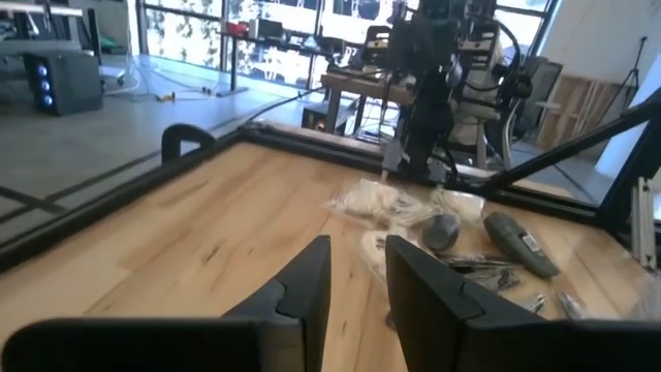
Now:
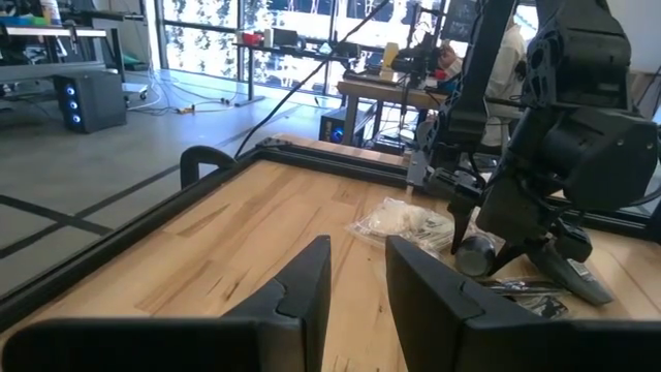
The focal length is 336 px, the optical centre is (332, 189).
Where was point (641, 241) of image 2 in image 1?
[591, 227]
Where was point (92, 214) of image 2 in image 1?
[65, 197]
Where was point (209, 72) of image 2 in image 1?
[190, 61]
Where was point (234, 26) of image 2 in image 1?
[219, 15]
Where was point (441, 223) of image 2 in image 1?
[411, 203]
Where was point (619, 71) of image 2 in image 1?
moved
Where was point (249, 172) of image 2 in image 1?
[230, 152]
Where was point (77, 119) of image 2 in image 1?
[50, 100]
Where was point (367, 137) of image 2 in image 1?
[348, 132]
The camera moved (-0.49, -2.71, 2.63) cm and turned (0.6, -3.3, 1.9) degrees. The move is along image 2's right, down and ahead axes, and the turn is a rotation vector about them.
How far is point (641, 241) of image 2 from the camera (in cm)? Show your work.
In image 1: (591, 227)
Lens distortion: small
Without the rotation = (591, 227) rotated by (-0.6, 3.3, -1.9) degrees = (625, 223)
Disparity in y = 223 - 241 = -18 px
Pixels from centre = 223 - 189 = 34 px
Depth = (focal length * move down - pixels from centre * move ahead) / disparity = (336 * (-2.71) - 34 * 2.63) / (-18) = (-910.56 - 89.42) / (-18) = -999.98 / (-18) = 55.6 cm
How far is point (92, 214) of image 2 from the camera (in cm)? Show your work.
In image 1: (65, 197)
Lens distortion: small
Without the rotation = (65, 197) rotated by (-0.6, 3.3, -1.9) degrees = (96, 208)
Disparity in y = 208 - 214 = -6 px, too small to triangulate
Estimated depth ≈ 193.0 cm
